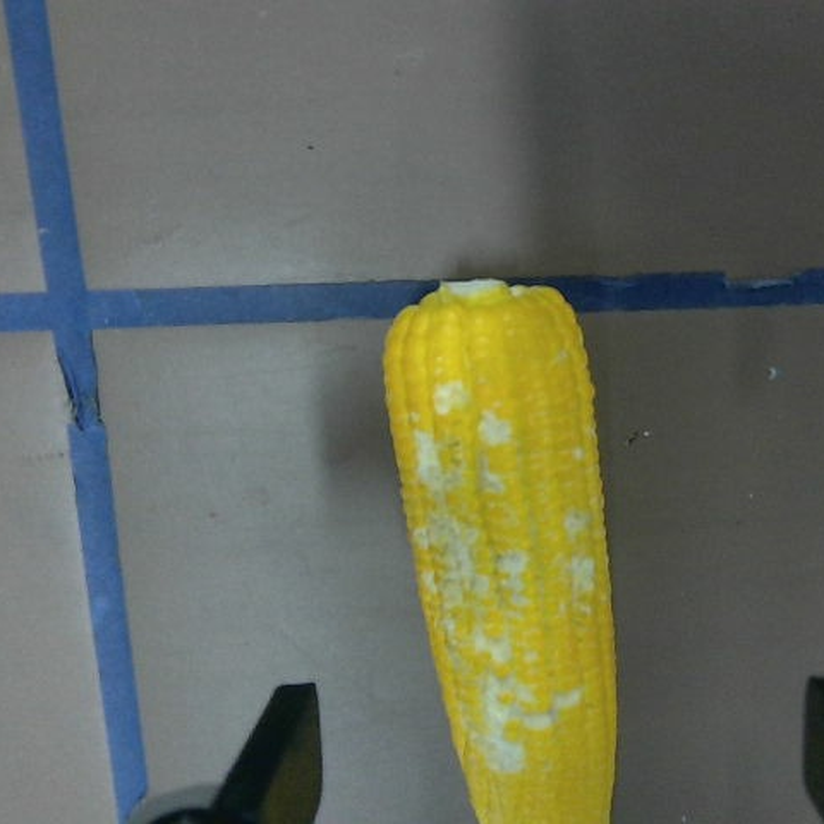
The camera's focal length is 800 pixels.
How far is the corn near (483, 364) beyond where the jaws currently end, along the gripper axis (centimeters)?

Roughly 2.1 cm.

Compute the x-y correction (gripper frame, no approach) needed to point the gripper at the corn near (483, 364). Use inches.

Left 0.6 in, up 2.6 in.

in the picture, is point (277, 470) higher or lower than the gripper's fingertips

Higher.

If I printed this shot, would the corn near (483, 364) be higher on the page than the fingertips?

Yes.

